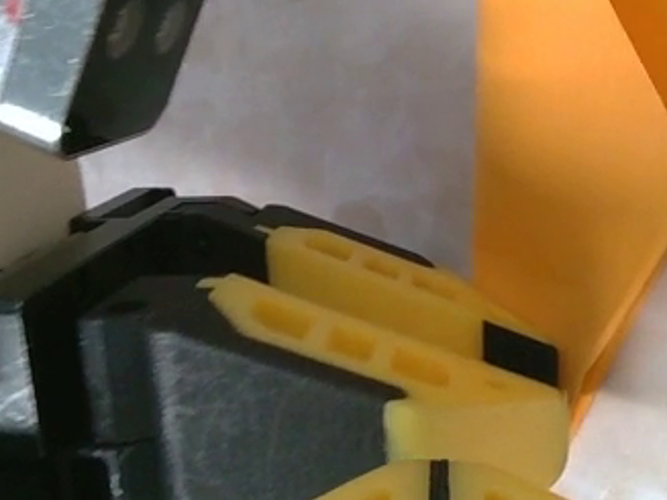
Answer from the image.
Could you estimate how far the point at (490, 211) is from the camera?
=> It's about 16.9 centimetres away.
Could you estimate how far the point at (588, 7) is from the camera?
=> It's about 14.4 centimetres away.
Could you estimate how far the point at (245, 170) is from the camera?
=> It's about 26.5 centimetres away.
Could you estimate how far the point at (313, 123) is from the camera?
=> It's about 23.1 centimetres away.
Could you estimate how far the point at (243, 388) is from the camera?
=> It's about 11.5 centimetres away.
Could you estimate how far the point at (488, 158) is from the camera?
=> It's about 17.0 centimetres away.
